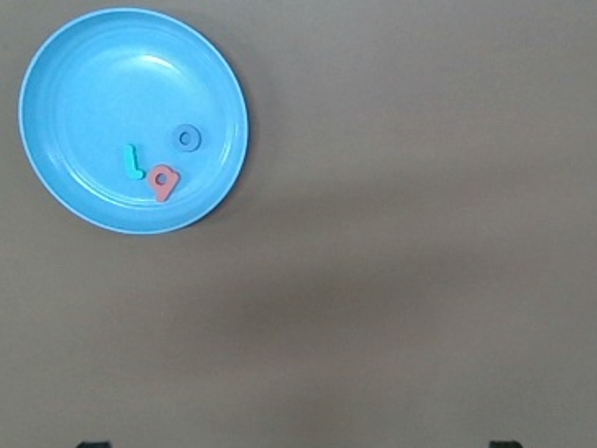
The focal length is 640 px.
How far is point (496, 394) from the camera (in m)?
0.664
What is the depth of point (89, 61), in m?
0.553
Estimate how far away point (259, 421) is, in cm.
66.1
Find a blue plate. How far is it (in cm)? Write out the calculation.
Pixel: (133, 110)
Edges: (50, 38), (216, 204)
Apparent size = sqrt((216 - 50)^2 + (204 - 38)^2) = 235 px
Physical size ≈ 19.8 cm
Depth = focal length * physical size / apparent size = 640 * 19.8 / 235 = 53.9 cm
